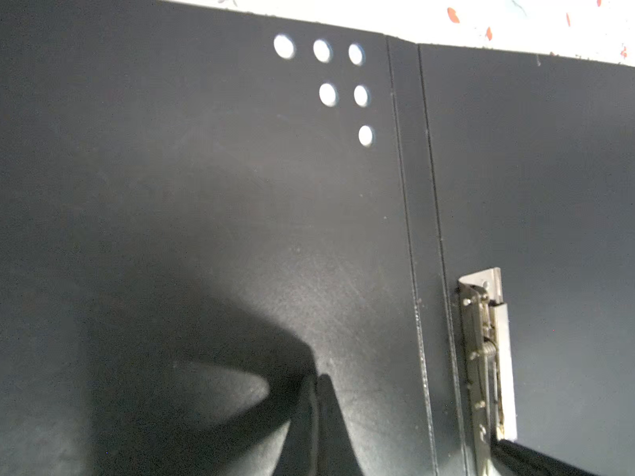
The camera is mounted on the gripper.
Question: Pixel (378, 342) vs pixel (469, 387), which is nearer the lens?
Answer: Pixel (378, 342).

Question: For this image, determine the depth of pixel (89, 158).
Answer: 7.2 centimetres.

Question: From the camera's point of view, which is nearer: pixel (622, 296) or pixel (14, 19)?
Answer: Pixel (14, 19).

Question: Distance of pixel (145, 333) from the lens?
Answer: 7.5 centimetres.

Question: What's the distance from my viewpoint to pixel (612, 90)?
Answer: 19.8 centimetres.

